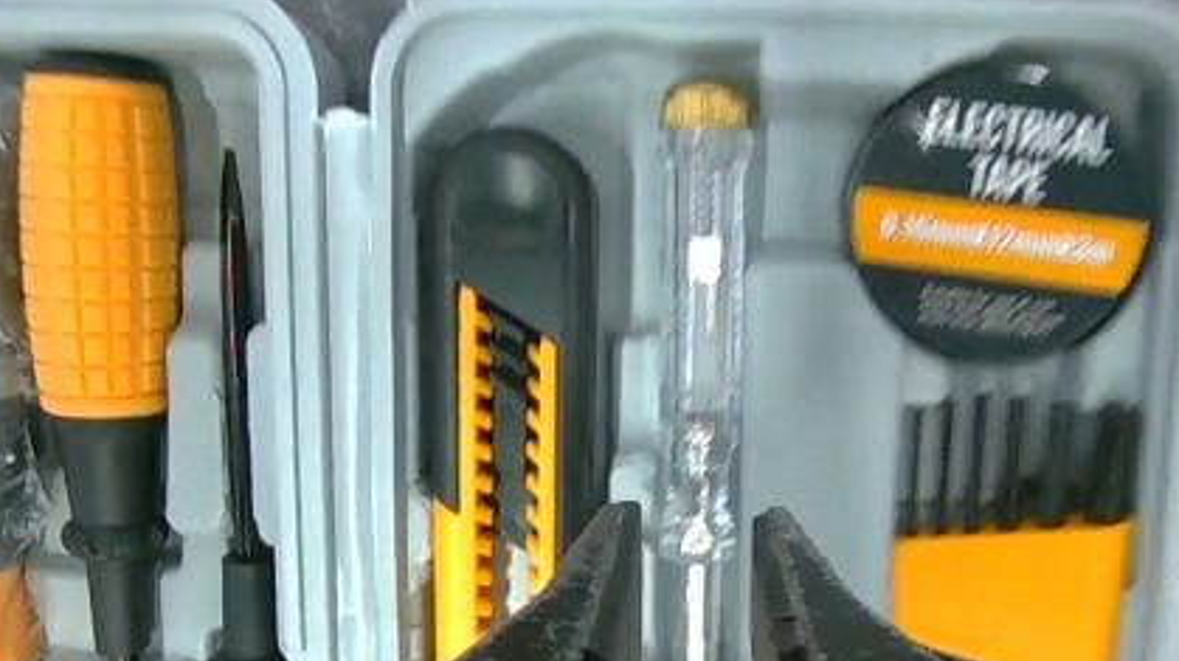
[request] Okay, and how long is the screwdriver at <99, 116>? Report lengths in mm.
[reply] Judging from the image, the screwdriver at <99, 116> is about 97 millimetres long.
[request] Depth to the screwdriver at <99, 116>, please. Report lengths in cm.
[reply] Along the camera's viewing axis, the screwdriver at <99, 116> is 16.5 centimetres out.
